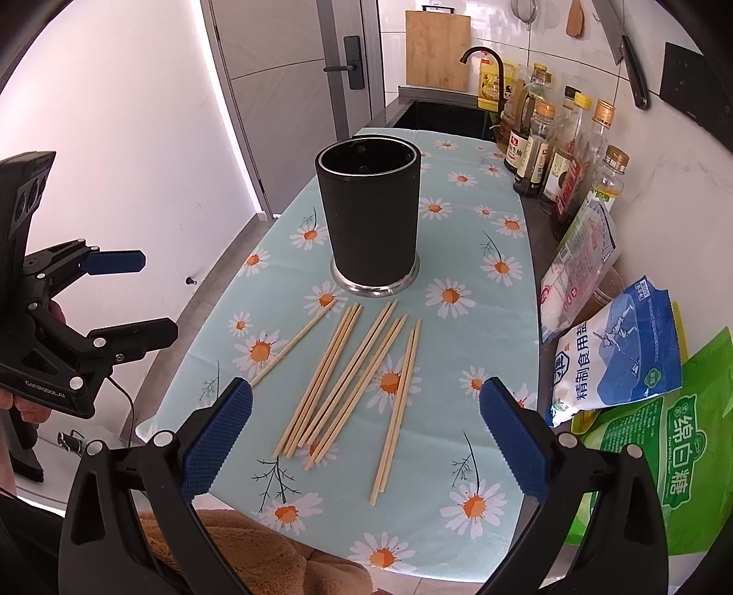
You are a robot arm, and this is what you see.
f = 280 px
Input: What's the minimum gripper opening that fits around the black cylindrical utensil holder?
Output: 97 millimetres
